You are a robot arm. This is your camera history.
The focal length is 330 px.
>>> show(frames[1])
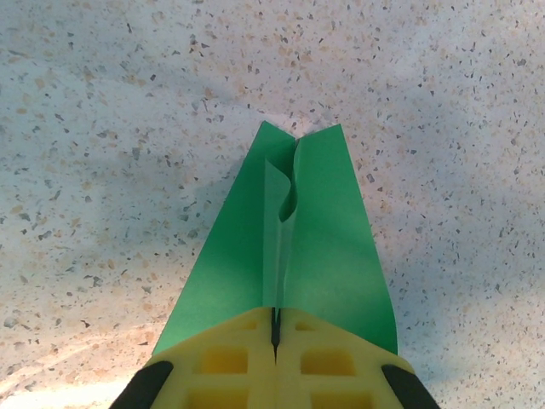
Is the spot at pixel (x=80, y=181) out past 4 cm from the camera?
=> yes
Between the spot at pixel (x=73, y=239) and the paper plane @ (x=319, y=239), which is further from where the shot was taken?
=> the paper plane @ (x=319, y=239)
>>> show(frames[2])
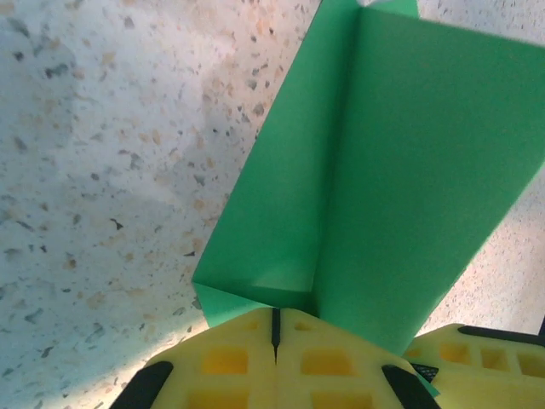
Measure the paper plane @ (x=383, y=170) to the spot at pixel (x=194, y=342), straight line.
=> 6.7 cm
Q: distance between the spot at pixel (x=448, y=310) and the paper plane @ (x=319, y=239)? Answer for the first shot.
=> 9.4 cm
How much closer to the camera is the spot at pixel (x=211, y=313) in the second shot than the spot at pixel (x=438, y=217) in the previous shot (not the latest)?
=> 7.2 cm
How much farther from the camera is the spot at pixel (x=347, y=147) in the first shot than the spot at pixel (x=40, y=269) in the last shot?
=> 7.7 cm
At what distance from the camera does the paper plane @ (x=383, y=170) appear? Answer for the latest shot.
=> 9.5 cm
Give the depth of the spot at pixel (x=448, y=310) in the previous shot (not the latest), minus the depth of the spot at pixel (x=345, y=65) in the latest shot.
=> 7.2 cm
